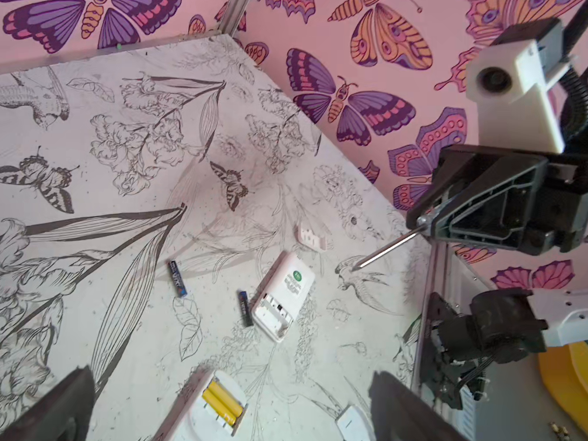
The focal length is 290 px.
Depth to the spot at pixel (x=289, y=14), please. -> 71.4 cm
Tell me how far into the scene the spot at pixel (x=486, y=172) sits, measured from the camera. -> 25.9 cm
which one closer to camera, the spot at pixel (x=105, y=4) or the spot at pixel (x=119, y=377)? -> the spot at pixel (x=119, y=377)
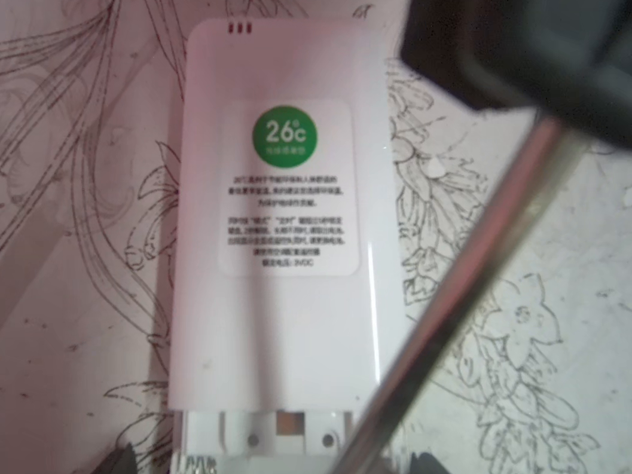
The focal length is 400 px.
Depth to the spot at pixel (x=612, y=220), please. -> 12.2 cm
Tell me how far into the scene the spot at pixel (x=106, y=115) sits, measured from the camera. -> 11.4 cm
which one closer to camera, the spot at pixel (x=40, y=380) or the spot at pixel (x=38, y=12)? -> the spot at pixel (x=40, y=380)
